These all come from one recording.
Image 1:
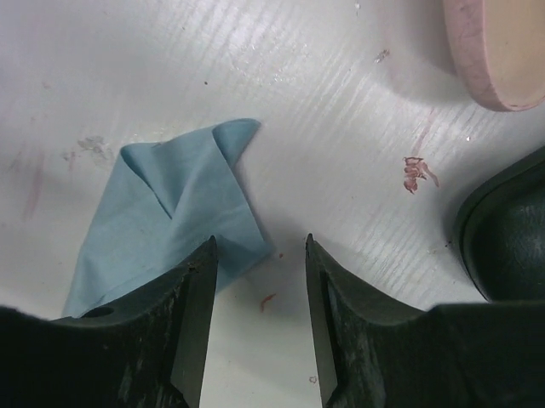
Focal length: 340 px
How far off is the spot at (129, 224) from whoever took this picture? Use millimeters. Approx. 156 mm.
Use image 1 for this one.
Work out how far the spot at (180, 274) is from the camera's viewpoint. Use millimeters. Approx. 104 mm.
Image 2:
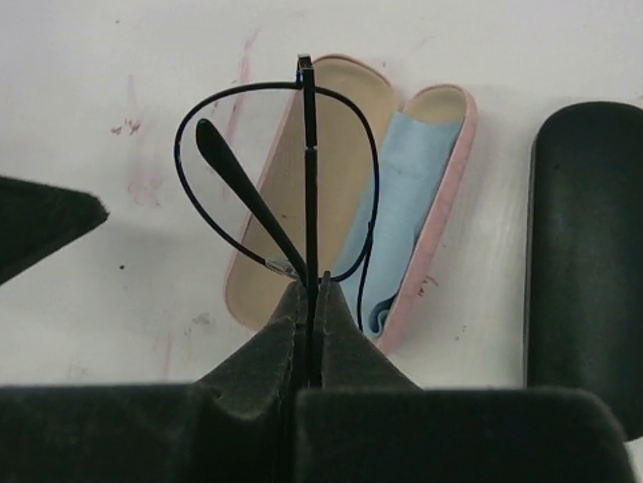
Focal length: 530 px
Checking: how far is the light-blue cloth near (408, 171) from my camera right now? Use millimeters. Approx. 284 mm.
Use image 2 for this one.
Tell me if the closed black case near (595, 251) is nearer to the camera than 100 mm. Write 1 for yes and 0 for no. 0
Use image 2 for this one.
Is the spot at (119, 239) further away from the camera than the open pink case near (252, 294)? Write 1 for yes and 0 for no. 1
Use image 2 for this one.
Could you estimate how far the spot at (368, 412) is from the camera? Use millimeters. Approx. 33 mm.
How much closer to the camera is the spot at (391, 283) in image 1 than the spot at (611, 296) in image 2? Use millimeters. 73 mm.
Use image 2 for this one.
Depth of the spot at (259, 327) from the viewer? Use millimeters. Approx. 298 mm.
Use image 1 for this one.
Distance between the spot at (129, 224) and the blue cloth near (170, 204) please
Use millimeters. Approx. 25 mm.
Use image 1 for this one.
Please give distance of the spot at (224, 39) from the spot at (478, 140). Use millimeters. Approx. 111 mm.
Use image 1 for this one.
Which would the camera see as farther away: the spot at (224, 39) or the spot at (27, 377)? The spot at (224, 39).
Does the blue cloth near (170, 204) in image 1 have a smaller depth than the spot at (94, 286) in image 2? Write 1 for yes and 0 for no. 1
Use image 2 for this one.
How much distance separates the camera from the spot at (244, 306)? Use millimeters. Approx. 291 mm.
